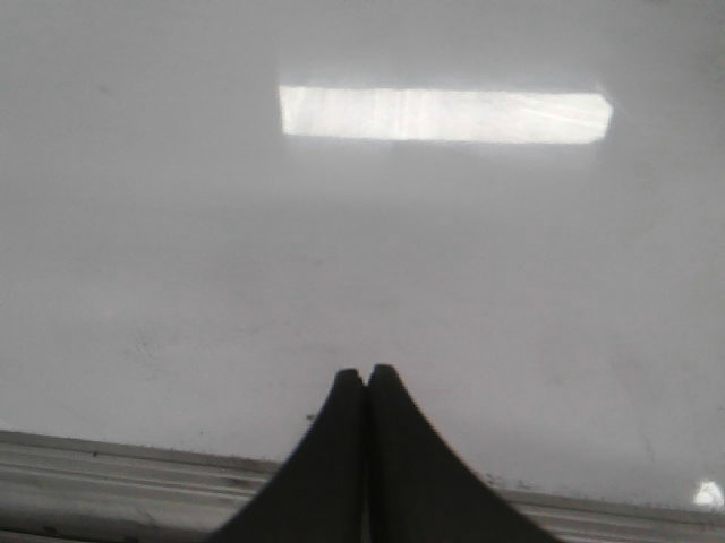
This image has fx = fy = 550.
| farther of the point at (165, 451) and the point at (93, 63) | the point at (93, 63) |
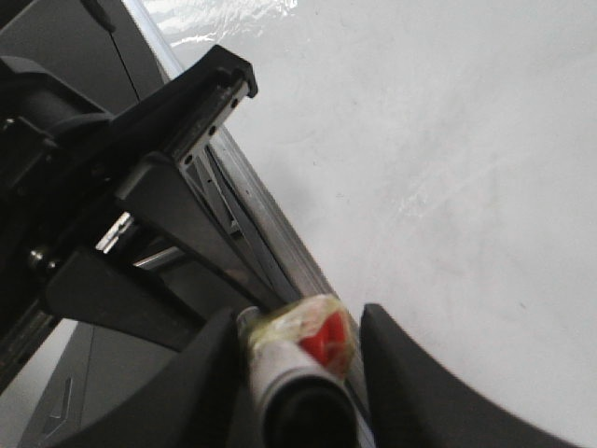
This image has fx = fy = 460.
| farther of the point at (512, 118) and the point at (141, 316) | the point at (512, 118) |
